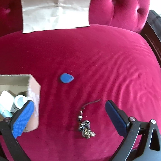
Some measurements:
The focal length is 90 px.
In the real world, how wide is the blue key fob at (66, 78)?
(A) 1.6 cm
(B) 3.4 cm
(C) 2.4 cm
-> (B)
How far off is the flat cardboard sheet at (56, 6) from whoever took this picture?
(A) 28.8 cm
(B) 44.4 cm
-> (A)
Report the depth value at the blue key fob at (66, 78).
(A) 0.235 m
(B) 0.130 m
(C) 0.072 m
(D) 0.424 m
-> (A)
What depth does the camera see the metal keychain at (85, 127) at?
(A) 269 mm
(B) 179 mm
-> (B)
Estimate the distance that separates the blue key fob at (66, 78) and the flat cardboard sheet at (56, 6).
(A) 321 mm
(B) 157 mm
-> (A)
